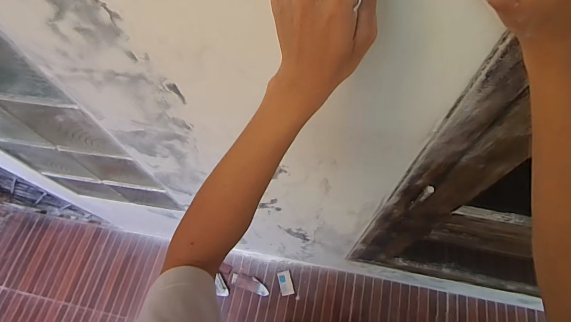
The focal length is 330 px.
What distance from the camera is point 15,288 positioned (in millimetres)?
1447

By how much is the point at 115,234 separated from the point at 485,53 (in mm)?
1644

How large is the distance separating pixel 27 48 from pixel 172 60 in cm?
20.6

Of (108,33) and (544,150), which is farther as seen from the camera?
(108,33)

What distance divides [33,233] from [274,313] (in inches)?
47.88

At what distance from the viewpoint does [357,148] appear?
1.584ft

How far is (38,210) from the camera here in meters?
1.556

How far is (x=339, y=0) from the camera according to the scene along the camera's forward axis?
0.226m

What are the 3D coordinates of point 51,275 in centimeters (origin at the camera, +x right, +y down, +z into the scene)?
(-105.9, 51.9, 147.3)

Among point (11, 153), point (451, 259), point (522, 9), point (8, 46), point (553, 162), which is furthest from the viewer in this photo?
point (451, 259)

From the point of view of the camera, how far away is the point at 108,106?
1.732ft

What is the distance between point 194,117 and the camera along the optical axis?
0.521 meters

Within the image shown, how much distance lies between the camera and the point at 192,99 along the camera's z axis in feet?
1.570

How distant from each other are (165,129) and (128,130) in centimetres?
7.9

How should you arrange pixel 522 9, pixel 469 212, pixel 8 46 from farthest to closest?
pixel 469 212
pixel 8 46
pixel 522 9

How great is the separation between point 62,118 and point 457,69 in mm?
651

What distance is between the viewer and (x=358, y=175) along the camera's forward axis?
1.923ft

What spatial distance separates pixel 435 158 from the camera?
47.3 centimetres

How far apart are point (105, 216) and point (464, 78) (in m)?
1.524

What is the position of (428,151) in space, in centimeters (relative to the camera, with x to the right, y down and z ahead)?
(20.3, -1.4, 46.1)

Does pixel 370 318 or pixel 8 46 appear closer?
pixel 8 46

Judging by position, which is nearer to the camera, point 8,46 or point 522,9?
point 522,9

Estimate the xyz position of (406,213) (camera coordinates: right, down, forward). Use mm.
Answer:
(252, 109, 679)
